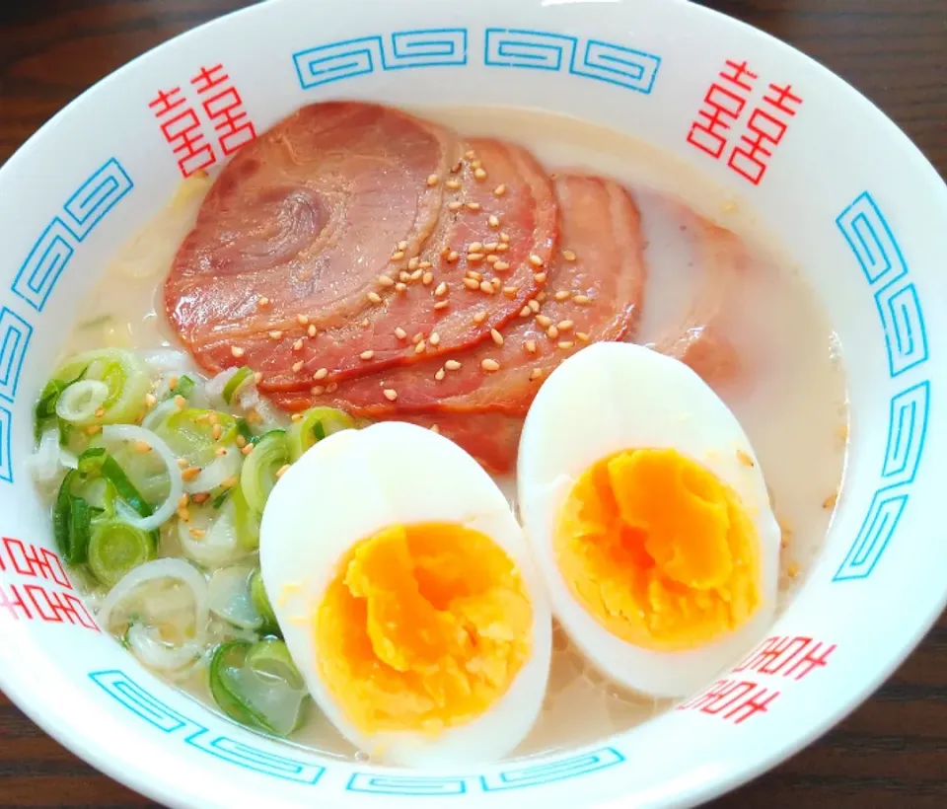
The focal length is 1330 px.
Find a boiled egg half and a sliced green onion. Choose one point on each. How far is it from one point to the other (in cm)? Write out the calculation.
Boiled egg half: at (647, 517), depth ≈ 19.7 cm
Sliced green onion: at (257, 686), depth ≈ 20.6 cm
Difference in the image plane ≈ 6.5 cm
Depth difference = 20.6 − 19.7 = 0.9 cm
Total distance = √(difference in the image plane² + depth difference²) = √(6.5² + 0.9²) = 6.6 cm
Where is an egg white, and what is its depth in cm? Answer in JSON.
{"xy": [612, 425], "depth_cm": 20.8}
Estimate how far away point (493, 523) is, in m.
0.20
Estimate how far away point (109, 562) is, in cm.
21.5
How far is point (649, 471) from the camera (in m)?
0.20
